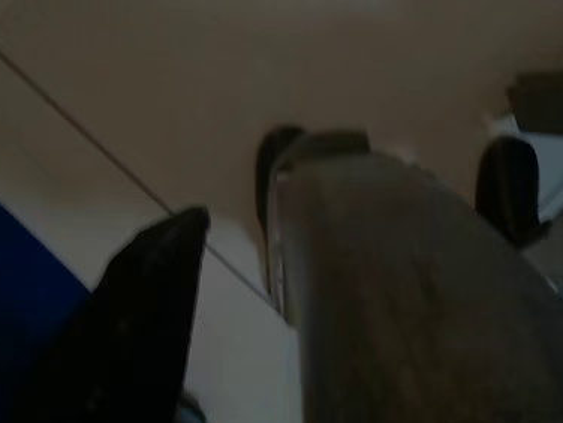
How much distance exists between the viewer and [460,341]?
121 millimetres

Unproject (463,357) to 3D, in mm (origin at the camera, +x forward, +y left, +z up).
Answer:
(117, -35, -28)

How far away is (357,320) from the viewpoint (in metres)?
0.14

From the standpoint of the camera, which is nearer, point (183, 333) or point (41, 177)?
point (183, 333)

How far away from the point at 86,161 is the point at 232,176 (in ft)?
0.43

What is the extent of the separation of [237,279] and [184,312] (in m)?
0.50

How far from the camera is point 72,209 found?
22.64 inches

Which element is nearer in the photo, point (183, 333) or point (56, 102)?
point (183, 333)

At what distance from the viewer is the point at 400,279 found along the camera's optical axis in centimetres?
14.1

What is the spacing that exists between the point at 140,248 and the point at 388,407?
0.06 m

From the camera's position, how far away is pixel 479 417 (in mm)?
106

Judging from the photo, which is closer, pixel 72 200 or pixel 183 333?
pixel 183 333

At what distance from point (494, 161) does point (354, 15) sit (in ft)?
0.66

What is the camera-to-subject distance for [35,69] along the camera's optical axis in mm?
552

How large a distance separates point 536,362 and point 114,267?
0.256 feet

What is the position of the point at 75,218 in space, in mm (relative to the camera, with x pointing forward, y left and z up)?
(576, 182, -5)

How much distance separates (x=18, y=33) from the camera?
544 mm

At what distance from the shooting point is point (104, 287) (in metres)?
0.09

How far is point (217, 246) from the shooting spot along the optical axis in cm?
59.2

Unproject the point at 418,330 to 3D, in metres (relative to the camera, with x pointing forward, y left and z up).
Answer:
(0.126, -0.028, -0.024)

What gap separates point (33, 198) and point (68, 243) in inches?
1.94
